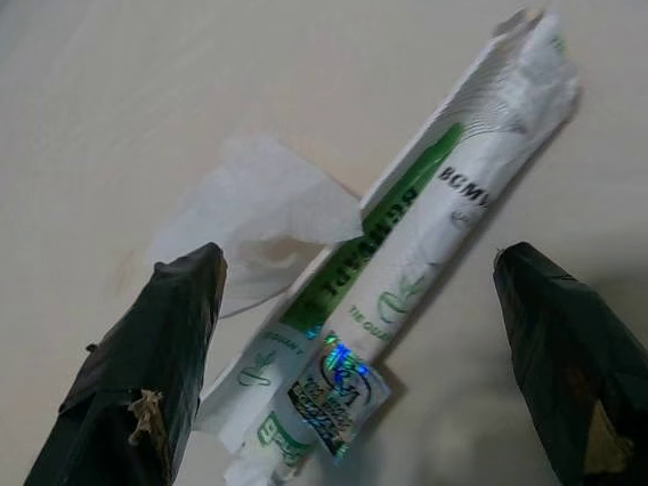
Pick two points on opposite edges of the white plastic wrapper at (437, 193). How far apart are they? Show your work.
Actual span ≈ 12.9 cm
Edge pixels: (236, 450), (560, 37)
Span in the image = √((560 − 236)² + (450 − 37)²) = 525 px
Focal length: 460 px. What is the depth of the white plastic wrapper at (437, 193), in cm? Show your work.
Distance = focal length × actual span ÷ span in the image = 460 × 12.9 ÷ 525 = 11.3 cm
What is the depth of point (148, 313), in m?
0.08
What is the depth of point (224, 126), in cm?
18.7
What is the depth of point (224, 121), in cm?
18.8
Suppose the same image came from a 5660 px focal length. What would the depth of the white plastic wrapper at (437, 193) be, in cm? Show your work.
Distance = focal length × actual span ÷ span in the image = 5660 × 12.9 ÷ 525 = 139.1 cm
